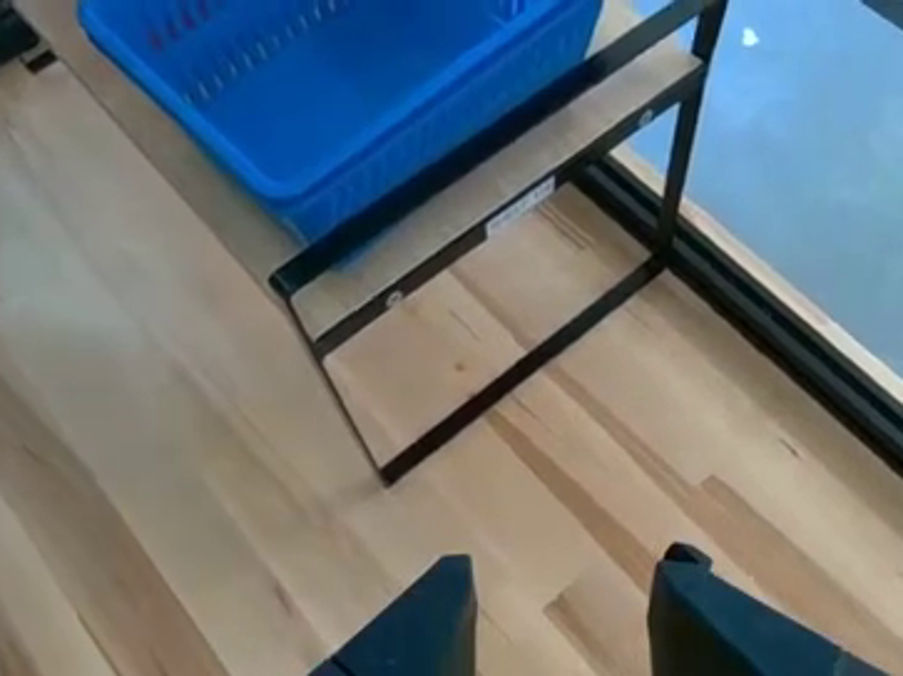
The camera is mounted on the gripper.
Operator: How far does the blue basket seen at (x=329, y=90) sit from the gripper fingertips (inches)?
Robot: Roughly 10.8 inches
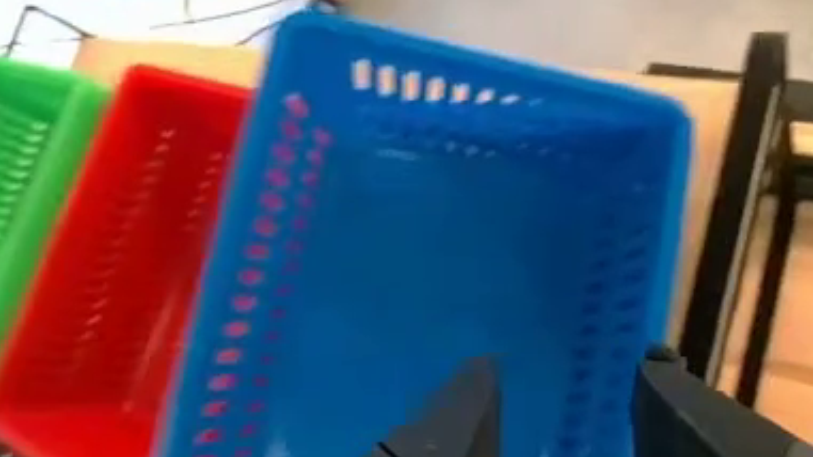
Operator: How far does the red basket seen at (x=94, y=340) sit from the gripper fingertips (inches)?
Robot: Roughly 10.4 inches
